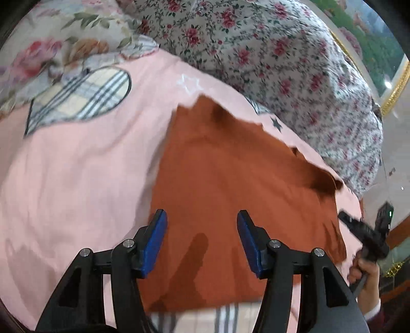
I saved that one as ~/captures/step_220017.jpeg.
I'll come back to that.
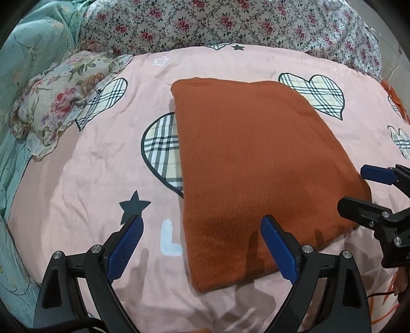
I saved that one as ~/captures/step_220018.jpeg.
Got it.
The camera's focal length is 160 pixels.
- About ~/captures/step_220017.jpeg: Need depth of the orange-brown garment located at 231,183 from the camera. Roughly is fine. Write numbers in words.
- twenty centimetres
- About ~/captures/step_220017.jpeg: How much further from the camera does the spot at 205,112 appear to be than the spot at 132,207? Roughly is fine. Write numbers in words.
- seven centimetres
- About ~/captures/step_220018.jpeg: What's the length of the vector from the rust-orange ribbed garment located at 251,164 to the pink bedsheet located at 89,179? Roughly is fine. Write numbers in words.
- twenty-four centimetres
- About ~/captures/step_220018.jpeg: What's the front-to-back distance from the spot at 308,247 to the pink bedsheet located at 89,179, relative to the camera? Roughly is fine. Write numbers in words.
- fourteen centimetres
